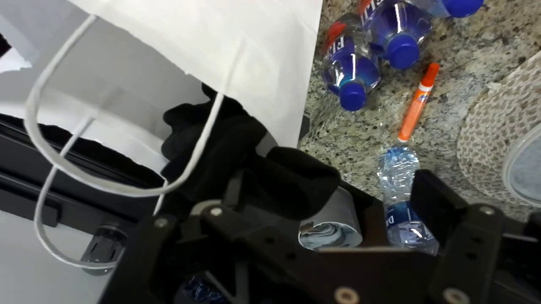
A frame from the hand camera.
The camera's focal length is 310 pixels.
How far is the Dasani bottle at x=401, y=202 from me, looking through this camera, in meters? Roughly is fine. 0.43 meters
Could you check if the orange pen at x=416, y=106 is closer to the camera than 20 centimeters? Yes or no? No
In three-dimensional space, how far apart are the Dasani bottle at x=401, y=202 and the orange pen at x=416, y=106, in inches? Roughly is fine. 5 inches
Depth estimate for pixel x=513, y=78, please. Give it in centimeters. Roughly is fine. 39 centimeters
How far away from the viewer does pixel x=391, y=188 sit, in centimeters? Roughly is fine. 47 centimeters
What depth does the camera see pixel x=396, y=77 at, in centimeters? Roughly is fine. 41 centimeters
